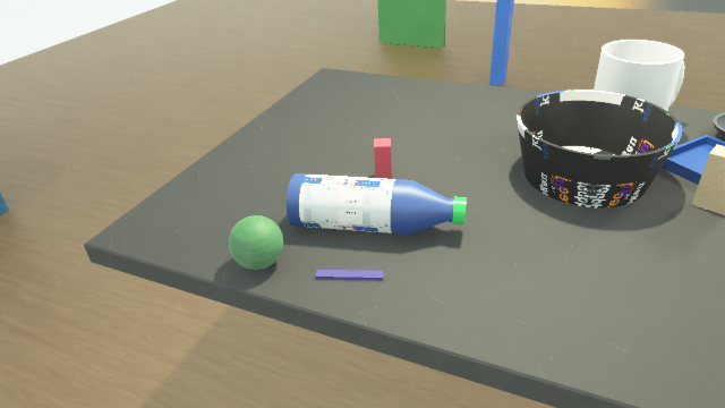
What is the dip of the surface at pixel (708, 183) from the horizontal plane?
90°

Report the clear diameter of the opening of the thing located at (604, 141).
17.7 cm

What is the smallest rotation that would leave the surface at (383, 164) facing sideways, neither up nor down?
0°

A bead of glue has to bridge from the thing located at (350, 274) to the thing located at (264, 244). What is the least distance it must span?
4.2 cm

